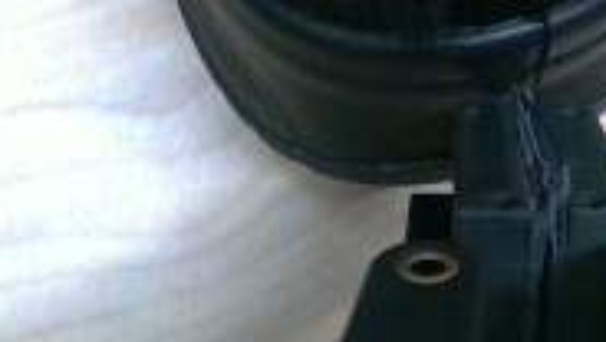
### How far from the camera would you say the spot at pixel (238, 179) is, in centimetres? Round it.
15 centimetres

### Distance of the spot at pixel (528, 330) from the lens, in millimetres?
80 millimetres

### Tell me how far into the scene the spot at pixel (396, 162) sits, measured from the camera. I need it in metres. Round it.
0.11 metres

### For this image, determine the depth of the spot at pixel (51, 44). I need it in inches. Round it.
6 inches

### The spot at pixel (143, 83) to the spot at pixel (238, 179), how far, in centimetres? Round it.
3 centimetres

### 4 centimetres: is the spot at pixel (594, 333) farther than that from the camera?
Yes

